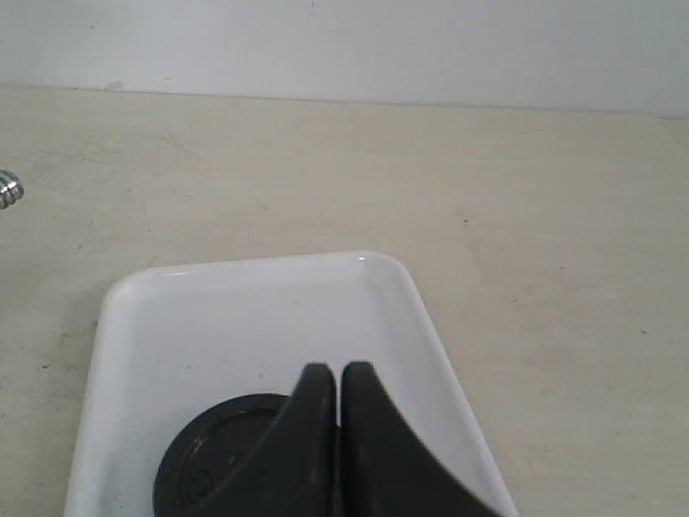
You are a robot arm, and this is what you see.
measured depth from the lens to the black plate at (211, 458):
292 mm
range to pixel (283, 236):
454 mm
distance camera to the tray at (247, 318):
382 mm
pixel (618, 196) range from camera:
526 mm
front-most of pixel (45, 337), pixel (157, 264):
pixel (45, 337)
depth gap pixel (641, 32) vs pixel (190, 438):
306 mm
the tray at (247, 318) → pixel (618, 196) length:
342 mm
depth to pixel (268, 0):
580 mm
